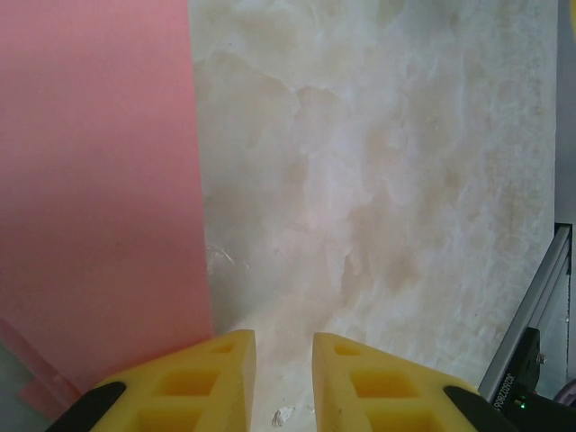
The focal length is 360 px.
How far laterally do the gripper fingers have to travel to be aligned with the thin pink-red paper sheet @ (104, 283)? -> Left 1.5 in.
